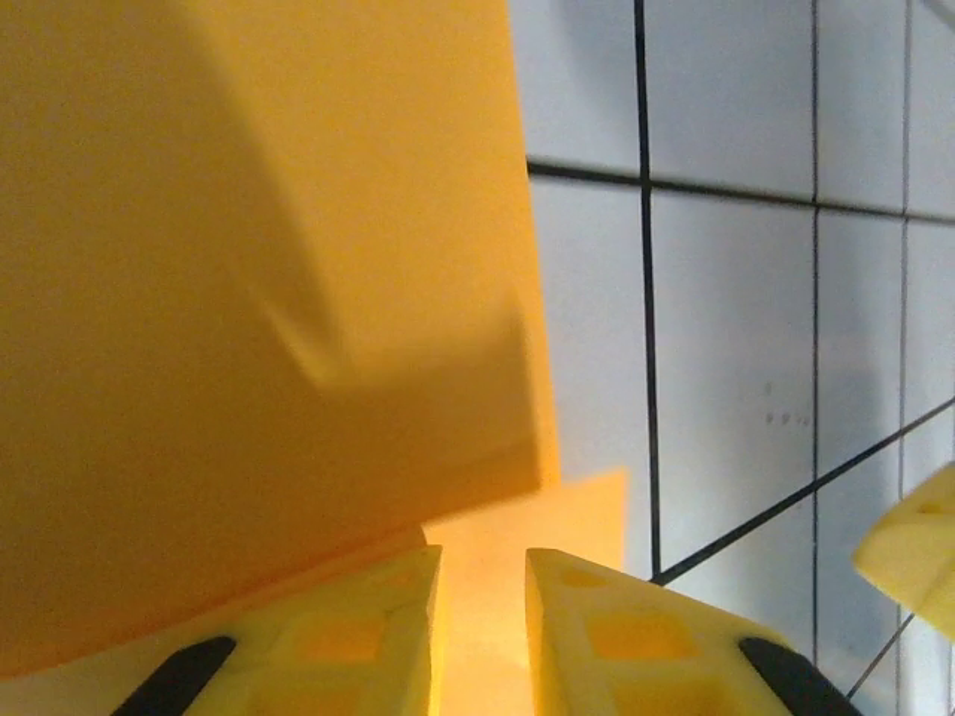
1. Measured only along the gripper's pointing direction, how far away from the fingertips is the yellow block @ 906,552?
approx. 3.3 cm
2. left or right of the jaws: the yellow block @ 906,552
right
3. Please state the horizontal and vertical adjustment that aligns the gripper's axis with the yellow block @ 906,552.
right by 9.8 cm and down by 2.7 cm
